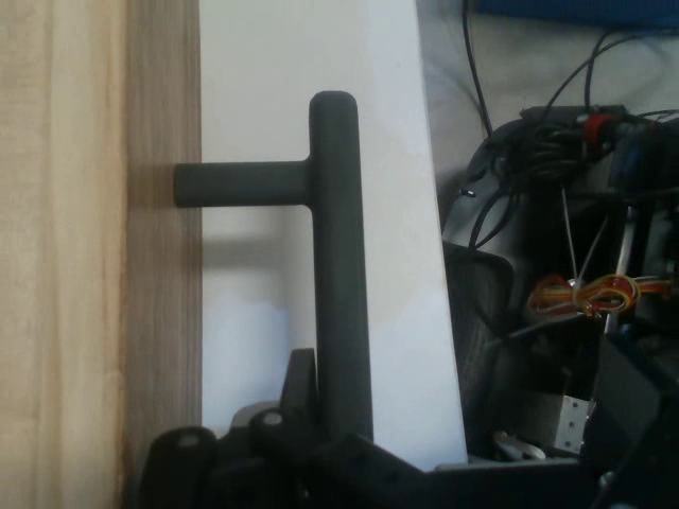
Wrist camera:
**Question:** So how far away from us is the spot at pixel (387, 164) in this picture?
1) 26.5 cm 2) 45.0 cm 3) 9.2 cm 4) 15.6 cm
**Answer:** 1) 26.5 cm

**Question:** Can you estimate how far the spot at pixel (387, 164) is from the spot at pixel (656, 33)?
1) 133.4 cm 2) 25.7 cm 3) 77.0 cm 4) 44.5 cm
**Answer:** 3) 77.0 cm

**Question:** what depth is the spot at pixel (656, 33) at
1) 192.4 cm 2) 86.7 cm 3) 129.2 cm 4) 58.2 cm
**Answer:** 2) 86.7 cm

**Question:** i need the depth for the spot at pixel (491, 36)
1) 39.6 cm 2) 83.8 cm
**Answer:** 2) 83.8 cm

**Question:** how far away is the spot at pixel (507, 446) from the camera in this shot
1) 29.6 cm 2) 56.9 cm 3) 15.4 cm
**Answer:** 2) 56.9 cm

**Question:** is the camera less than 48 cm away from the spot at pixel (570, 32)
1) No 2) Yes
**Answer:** 1) No

